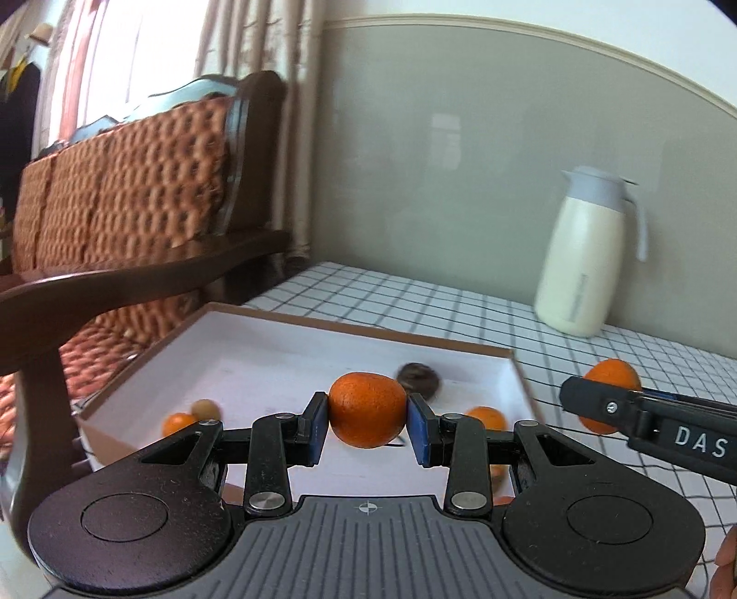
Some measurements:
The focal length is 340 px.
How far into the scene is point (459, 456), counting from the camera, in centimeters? Around 7.8 cm.
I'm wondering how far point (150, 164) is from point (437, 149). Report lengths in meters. Just about 0.612 m.
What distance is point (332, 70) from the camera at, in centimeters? 60.0 cm or so.
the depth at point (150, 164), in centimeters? About 59.0 cm from the camera.
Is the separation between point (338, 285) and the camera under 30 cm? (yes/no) No
